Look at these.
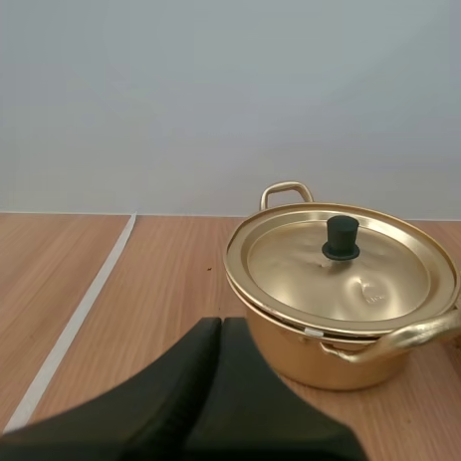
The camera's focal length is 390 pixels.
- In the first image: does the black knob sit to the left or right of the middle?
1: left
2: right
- 2
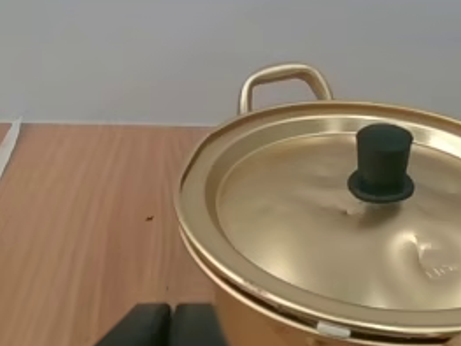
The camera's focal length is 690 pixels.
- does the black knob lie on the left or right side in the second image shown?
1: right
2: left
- 1
